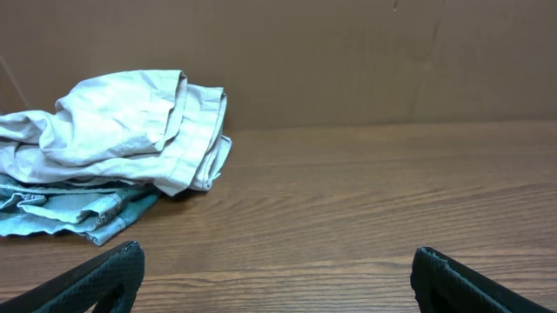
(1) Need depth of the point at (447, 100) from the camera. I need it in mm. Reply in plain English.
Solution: From where the picture was taken, the point at (447, 100) is about 643 millimetres away.
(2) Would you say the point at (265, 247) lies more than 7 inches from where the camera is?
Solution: Yes
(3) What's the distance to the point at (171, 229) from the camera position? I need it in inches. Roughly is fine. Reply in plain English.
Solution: Seen from the camera, the point at (171, 229) lies at a depth of 14 inches.
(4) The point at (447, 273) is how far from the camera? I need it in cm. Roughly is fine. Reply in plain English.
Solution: From where the picture was taken, the point at (447, 273) is about 8 centimetres away.
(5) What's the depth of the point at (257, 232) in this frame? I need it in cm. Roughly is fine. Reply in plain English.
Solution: From the viewpoint of this photo, the point at (257, 232) is 35 centimetres away.
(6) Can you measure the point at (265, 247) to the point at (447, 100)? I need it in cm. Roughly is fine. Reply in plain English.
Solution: In the real scene, the point at (265, 247) and the point at (447, 100) are separated by 56 centimetres, point to point.
